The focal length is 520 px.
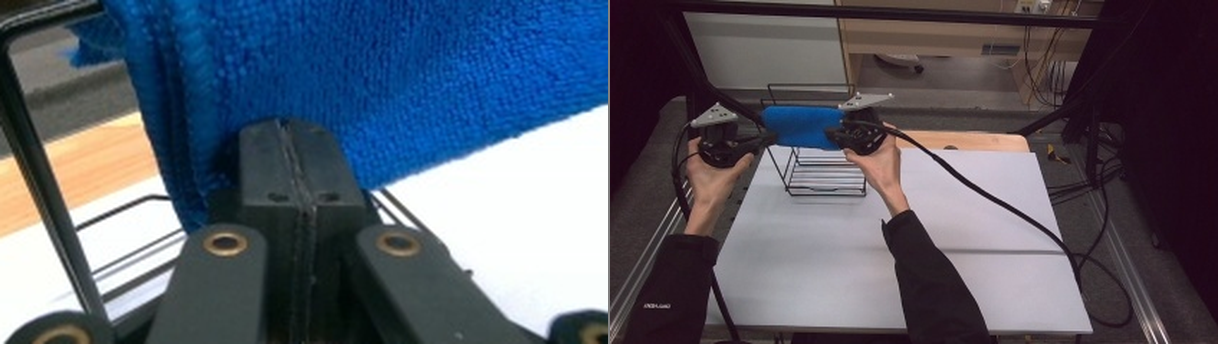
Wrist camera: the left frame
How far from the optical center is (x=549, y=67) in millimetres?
151

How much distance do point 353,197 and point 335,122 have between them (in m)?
0.042

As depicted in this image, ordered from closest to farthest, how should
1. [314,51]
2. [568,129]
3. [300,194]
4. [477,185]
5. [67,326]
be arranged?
[67,326]
[300,194]
[314,51]
[477,185]
[568,129]

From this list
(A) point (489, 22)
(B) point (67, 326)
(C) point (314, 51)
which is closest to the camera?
(B) point (67, 326)

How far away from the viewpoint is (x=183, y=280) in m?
0.062

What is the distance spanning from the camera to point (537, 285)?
14.97 inches

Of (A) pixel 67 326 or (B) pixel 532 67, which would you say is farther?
(B) pixel 532 67

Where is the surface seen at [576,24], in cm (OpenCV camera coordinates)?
(7.3, -4.1, 15.1)

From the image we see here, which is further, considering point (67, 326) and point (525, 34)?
point (525, 34)

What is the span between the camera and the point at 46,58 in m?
1.440

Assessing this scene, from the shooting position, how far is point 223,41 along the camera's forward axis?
9.3cm

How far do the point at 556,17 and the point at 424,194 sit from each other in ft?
0.922

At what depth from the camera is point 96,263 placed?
1.118 ft

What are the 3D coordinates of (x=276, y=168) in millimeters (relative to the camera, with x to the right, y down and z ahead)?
(-5, -1, 89)

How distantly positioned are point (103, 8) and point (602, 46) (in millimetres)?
132

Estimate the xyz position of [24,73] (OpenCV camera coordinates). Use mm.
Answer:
(-804, -284, 1385)

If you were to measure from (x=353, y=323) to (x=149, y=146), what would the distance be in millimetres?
389

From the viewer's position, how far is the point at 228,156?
0.107 m

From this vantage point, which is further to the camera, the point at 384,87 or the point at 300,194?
the point at 384,87

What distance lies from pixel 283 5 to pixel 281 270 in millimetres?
60

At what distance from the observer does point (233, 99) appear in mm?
101

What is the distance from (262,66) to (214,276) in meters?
0.049

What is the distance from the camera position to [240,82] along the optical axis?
0.099m
